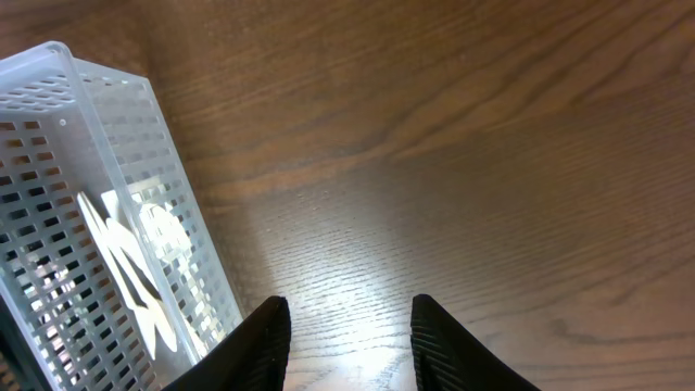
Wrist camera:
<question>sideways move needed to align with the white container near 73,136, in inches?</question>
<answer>left 9.5</answer>
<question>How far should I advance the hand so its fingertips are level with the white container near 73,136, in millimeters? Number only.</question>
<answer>227</answer>
